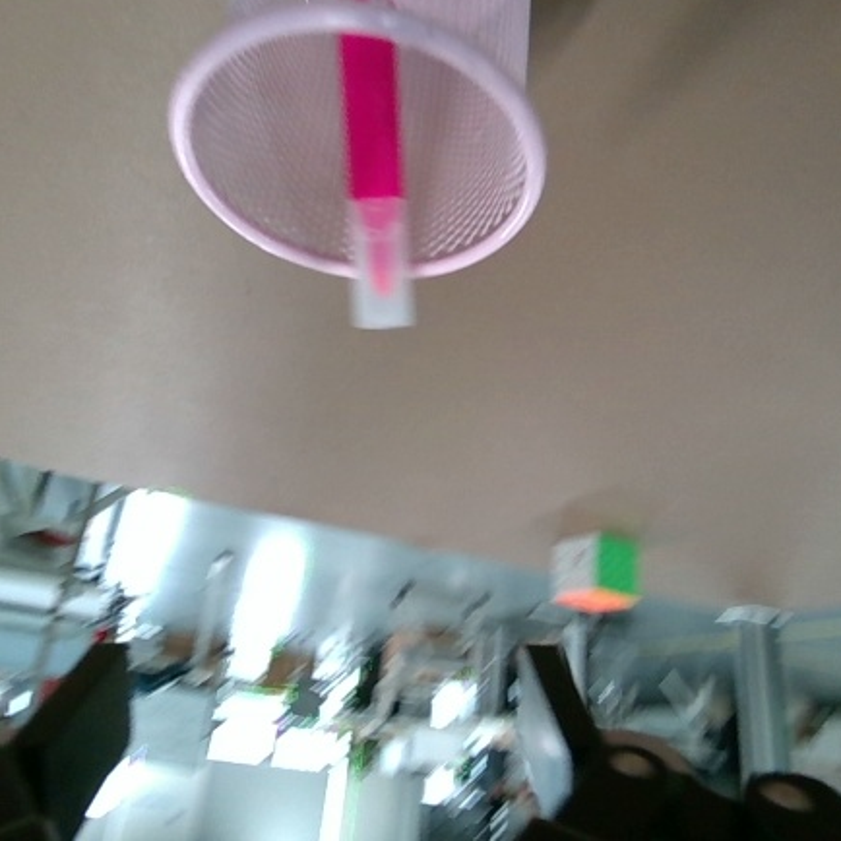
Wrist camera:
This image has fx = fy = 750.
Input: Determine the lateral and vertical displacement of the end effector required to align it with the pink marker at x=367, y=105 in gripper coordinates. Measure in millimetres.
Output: 8 mm to the right, then 122 mm up
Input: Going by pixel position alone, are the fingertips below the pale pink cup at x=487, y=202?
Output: yes
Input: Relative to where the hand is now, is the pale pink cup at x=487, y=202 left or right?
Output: right
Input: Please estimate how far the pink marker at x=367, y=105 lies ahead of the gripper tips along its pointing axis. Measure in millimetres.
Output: 9 mm
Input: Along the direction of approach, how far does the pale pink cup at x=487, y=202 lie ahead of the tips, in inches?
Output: 1.0 in
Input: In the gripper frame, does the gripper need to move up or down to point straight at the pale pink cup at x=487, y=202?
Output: up
